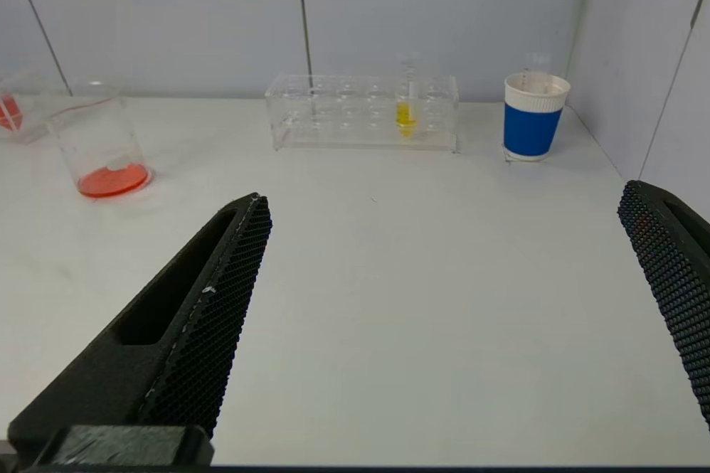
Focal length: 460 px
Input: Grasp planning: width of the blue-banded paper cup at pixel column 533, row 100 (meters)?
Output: Roughly 0.063 meters
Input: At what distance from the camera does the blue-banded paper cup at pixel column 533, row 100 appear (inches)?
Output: Roughly 20.7 inches
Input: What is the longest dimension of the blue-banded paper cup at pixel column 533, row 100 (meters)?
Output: Roughly 0.108 meters
